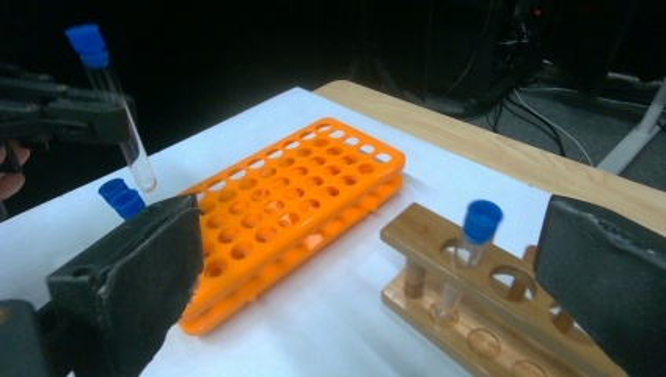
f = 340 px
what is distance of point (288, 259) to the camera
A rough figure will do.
28 centimeters.
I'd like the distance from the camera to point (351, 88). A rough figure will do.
61 centimeters.
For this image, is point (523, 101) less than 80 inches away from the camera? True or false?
True.
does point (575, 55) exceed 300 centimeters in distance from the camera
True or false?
False.
